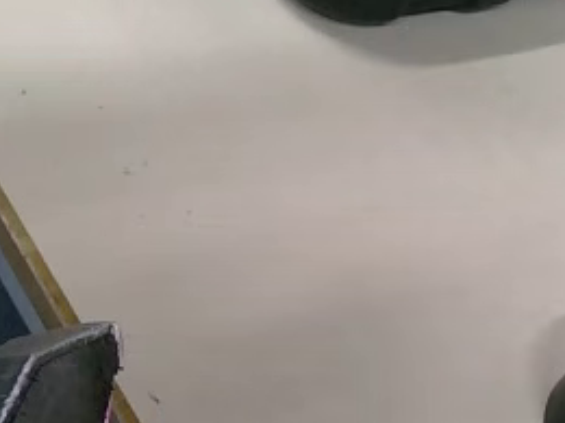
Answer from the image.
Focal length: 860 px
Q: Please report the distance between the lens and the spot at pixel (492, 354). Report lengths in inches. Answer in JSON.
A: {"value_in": 7.7}
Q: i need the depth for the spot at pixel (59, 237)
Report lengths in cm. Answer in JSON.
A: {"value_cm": 19.4}
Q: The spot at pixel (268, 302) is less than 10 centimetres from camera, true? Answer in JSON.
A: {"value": false}
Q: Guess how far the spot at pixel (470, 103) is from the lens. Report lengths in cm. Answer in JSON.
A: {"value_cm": 25.6}
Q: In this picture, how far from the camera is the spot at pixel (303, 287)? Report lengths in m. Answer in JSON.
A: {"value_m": 0.198}
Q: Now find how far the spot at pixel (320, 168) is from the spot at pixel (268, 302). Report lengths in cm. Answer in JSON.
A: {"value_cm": 4.7}
